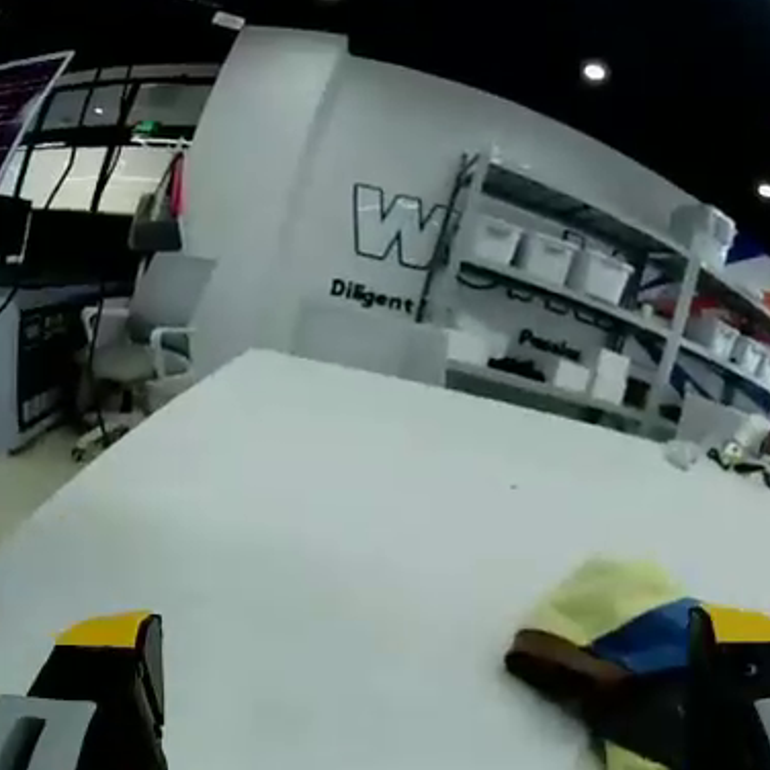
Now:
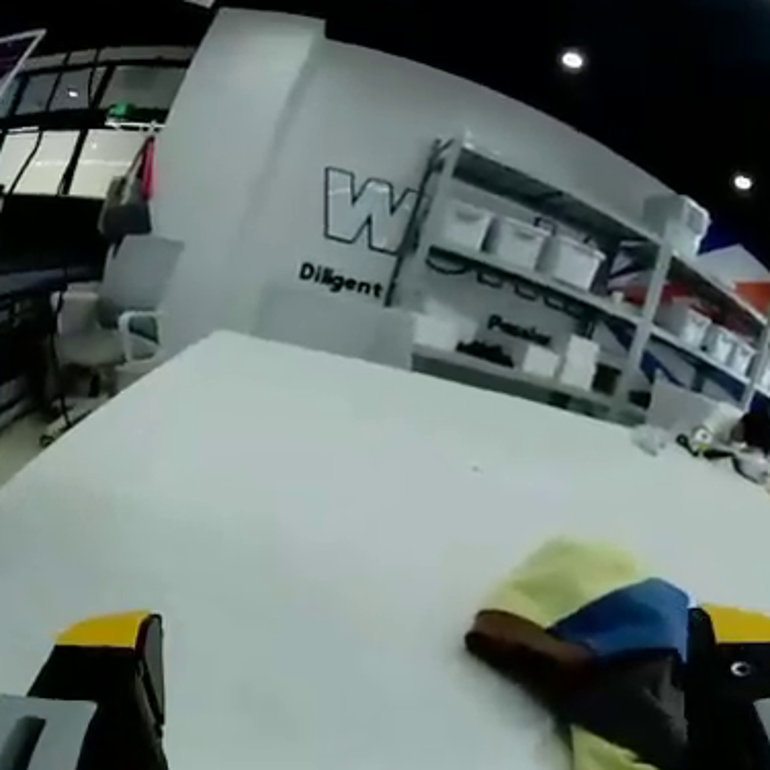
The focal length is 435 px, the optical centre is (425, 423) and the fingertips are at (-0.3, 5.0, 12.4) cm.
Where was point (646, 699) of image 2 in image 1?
[678, 715]
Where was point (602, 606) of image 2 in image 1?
[638, 624]
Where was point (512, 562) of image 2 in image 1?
[551, 581]
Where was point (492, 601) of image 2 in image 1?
[531, 620]
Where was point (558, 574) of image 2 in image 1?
[595, 593]
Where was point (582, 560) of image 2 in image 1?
[619, 578]
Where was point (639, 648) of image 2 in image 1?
[674, 666]
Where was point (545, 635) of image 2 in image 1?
[582, 654]
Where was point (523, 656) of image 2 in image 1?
[562, 675]
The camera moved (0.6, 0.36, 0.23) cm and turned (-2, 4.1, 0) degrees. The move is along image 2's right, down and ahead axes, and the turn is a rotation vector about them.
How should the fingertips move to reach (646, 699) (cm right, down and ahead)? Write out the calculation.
In image 1: (678, 715)
Lens distortion: too large to triangulate
Depth by eye ≈ 18.1 cm
Right of the camera ≈ 12.2 cm
Down from the camera ≈ 15.2 cm
Offset = (right, down, depth) − fingertips = (12.2, 15.2, 18.1) − (-0.3, 5.0, 12.4) = (12.5, 10.2, 5.7) cm
Between the fingers? no
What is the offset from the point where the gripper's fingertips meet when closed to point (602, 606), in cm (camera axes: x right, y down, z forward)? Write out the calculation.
In image 1: (638, 624)
Lens distortion: too large to triangulate
Depth by eye ≈ 23.5 cm
Right of the camera ≈ 10.9 cm
Down from the camera ≈ 11.2 cm
Offset = (right, down, depth) − fingertips = (10.9, 11.2, 23.5) − (-0.3, 5.0, 12.4) = (11.2, 6.2, 11.1) cm
Between the fingers? no
